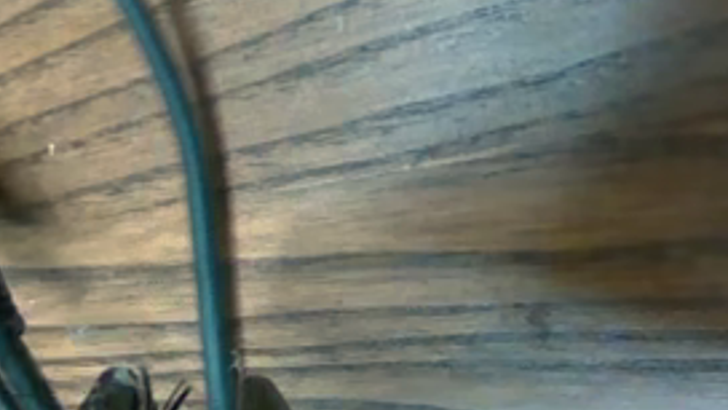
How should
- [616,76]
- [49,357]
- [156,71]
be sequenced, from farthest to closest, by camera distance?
[49,357] > [156,71] > [616,76]

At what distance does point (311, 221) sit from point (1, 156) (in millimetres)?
59

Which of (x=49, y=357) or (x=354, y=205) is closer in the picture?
(x=354, y=205)

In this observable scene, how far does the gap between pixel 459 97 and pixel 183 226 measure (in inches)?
1.87

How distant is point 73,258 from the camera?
14.2 centimetres

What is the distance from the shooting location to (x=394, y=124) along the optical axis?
0.12 meters

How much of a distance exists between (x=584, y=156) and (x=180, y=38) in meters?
0.06

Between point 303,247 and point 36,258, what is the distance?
0.05 metres

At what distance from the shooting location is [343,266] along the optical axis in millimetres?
124

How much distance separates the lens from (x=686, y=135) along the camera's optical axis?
0.10m

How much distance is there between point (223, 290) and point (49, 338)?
3.9 centimetres

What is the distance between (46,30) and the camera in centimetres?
13.2

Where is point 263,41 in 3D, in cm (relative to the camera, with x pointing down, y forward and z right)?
(-2.3, 11.9, -1.4)

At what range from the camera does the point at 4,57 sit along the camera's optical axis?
13.7cm

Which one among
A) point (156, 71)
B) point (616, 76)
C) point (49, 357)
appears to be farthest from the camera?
point (49, 357)

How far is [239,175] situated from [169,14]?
0.085ft

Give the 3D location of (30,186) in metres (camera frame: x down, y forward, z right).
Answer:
(-0.003, 0.142, -0.057)

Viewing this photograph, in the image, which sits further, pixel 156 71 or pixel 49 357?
pixel 49 357

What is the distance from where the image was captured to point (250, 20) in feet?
0.39

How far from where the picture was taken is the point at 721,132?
4.06 inches

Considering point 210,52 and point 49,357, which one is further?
point 49,357

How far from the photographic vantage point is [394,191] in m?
0.12

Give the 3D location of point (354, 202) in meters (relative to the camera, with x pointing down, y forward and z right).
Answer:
(-0.001, 0.121, -0.002)
